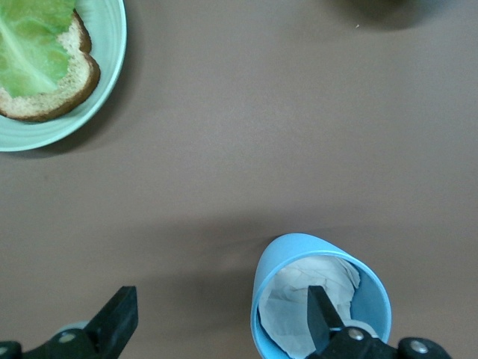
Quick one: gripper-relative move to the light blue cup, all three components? From the current fingertip position, the light blue cup is reached by moving 91 millimetres to the right, 17 millimetres down and 13 millimetres forward.
